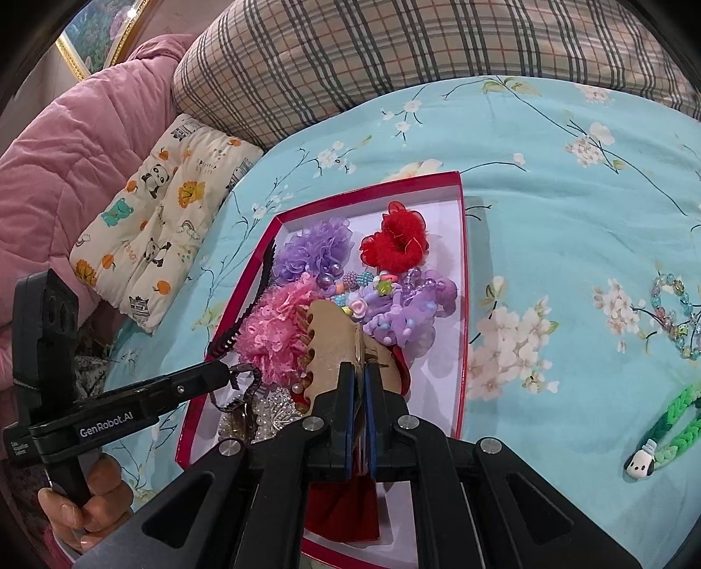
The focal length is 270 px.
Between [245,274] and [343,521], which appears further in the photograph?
[245,274]

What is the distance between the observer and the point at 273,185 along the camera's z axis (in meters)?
0.370

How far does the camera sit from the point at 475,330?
0.507 ft

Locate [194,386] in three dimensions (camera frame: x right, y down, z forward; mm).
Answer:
(-105, 56, 148)

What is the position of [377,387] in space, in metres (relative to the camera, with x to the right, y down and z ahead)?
(0.009, 0.033, 0.100)

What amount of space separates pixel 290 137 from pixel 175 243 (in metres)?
0.289

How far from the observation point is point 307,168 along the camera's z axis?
347 millimetres

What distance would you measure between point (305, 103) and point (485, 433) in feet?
1.696

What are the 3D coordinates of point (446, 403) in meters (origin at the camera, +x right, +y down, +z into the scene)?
(0.051, 0.058, 0.138)

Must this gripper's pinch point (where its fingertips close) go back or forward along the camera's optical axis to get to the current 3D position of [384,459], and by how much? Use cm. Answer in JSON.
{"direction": "back", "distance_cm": 6.2}

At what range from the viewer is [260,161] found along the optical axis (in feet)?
1.463

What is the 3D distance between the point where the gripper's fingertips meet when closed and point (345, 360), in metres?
0.010

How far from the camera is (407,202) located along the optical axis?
0.785 ft

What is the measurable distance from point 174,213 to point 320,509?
53.1 centimetres

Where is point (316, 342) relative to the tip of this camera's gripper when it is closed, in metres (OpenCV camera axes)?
(-0.024, -0.012, 0.024)

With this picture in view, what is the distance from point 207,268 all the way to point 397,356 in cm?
33.8

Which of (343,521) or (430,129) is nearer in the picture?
(343,521)

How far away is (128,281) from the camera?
13.38 inches

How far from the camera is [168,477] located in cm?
18.3

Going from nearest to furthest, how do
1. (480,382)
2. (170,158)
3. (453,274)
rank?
1. (480,382)
2. (453,274)
3. (170,158)

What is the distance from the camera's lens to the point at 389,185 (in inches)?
9.16

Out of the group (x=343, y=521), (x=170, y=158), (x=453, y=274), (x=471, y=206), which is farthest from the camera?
(x=170, y=158)

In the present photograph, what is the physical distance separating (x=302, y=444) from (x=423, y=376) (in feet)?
0.330

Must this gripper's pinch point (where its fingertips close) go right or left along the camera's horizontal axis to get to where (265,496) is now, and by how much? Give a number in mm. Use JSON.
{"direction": "left", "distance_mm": 22}

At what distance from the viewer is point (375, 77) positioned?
313 millimetres

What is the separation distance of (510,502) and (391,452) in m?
0.038

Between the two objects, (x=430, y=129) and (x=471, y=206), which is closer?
(x=471, y=206)
